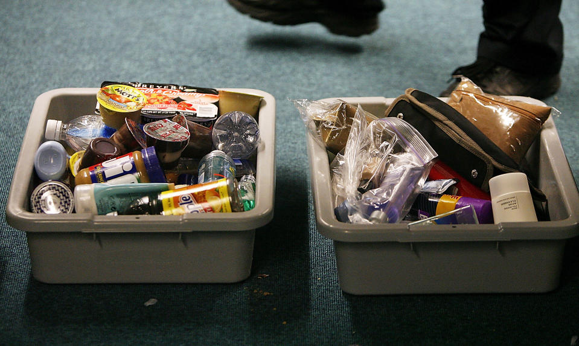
1. Work out how far the purple tube at pixel (449, 205) is from the camera's viewpoint.
Roughly 137 centimetres.
2. What depth would a depth sensor at the camera report for the teal tube at pixel (113, 196)?
Roughly 134 centimetres.
3. The plastic wrapper at pixel (383, 170) — depth?
Roughly 144 centimetres.
4. dist the purple tube at pixel (449, 205) to the plastic wrapper at pixel (383, 170)?
Roughly 13 centimetres.
5. What's the camera's distance to the gray plastic bin at pixel (136, 233)?
Roughly 132 centimetres.
6. Depth of the brown leather pouch at pixel (500, 118) from the viewer?
Roughly 148 centimetres.
